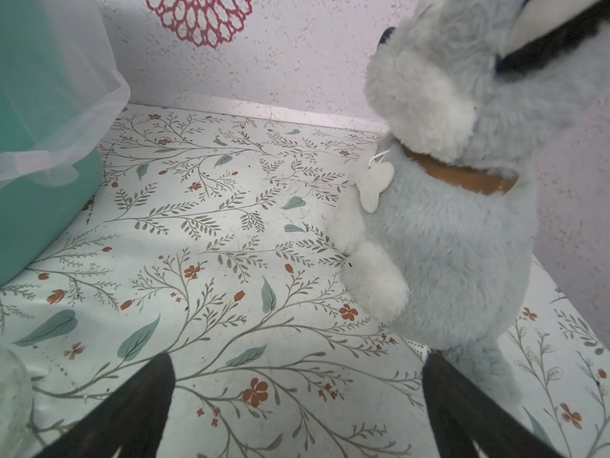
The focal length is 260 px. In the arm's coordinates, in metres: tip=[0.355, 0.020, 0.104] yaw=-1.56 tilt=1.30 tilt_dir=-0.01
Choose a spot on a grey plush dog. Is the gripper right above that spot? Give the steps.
Grey plush dog: pixel (486, 73)
Where the gripper would land: (285, 432)
Offset right in the picture ≈ 0.070 m
Offset up in the picture ≈ 0.084 m
Picture right, in the arm's axes = (cos(yaw), sin(yaw)) = (cos(-1.56), sin(-1.56)) = (0.011, -1.000)
Picture up, in the arm's axes = (-sin(yaw), cos(yaw)) = (1.000, 0.011)
Move = offset right × picture right + offset up × picture up = 0.070 × (0.011, -1.000) + 0.084 × (1.000, 0.011) = (0.085, -0.069) m
Target = tip + move = (0.355, 0.020) + (0.085, -0.069) = (0.440, -0.049) m
Length of the move = √(0.085² + (-0.069)²) = 0.109 m
Lined up (within 0.02 m)? 0.109 ≥ 0.02, so no
